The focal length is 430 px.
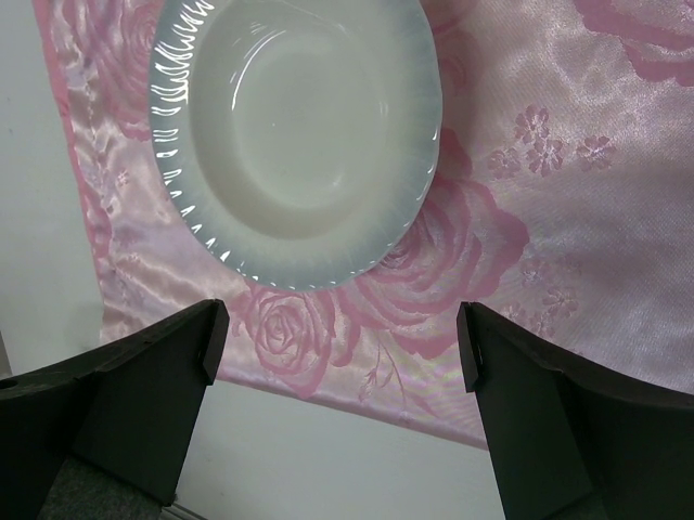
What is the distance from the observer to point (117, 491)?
0.089 meters

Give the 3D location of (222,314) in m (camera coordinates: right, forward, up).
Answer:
(-0.050, 0.158, -0.022)

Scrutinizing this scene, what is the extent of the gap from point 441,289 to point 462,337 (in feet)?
0.362

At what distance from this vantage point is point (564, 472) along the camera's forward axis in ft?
0.256

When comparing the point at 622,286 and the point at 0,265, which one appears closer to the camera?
the point at 622,286

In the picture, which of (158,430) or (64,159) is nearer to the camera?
(158,430)

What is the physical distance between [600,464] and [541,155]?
179 millimetres

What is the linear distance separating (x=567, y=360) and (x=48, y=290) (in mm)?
572

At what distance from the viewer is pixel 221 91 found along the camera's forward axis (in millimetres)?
289

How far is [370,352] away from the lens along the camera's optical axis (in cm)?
29.0

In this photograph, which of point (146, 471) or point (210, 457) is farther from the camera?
point (210, 457)

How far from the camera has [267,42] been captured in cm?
26.6

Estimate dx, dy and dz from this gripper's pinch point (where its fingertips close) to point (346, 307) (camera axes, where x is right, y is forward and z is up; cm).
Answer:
(-0.1, 14.5, -1.6)

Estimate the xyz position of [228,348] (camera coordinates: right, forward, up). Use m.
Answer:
(-0.106, 0.352, -0.076)

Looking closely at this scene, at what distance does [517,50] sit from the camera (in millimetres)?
207

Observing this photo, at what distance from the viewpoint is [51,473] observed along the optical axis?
0.070 metres

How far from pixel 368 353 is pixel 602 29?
0.727 feet

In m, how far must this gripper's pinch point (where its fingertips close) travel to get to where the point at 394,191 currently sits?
0.096

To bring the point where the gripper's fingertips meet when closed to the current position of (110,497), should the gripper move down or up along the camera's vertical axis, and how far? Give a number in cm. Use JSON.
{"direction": "down", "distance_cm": 3.0}

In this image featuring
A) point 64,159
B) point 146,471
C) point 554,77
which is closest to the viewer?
point 146,471

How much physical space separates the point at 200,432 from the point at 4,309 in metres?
0.361

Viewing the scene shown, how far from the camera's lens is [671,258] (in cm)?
19.8

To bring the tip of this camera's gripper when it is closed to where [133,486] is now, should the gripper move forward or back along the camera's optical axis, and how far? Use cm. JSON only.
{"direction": "back", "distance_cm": 5.4}

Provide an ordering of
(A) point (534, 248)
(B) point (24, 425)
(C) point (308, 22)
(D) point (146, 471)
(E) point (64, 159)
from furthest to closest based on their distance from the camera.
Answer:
(E) point (64, 159)
(C) point (308, 22)
(A) point (534, 248)
(D) point (146, 471)
(B) point (24, 425)

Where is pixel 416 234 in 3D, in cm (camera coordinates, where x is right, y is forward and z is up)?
(3.6, 25.8, 1.4)

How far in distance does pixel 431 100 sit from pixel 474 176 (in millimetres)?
53

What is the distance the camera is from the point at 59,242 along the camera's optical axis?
0.455 metres
